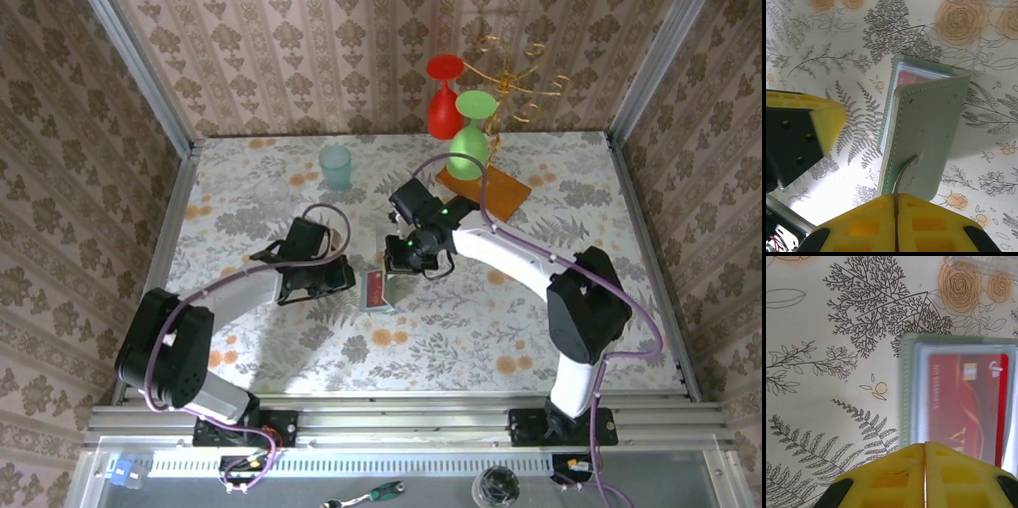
Operator: Is the closest approach of the TCP's axis to the red plastic credit card at (964, 406) within 0.7 in?
Robot: No
Operator: Is the red plastic credit card at (964, 406) still farther away than 3.8 in along the line the tool tip is pointing?
Robot: No
